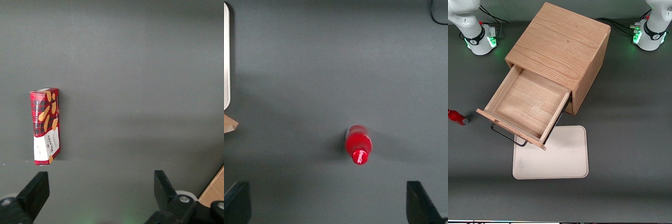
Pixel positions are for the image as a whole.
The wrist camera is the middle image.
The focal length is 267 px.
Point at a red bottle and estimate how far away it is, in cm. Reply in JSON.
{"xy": [358, 145], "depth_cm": 47.3}
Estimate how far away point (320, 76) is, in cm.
62.7
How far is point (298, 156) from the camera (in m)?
0.638
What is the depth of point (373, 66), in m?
0.624
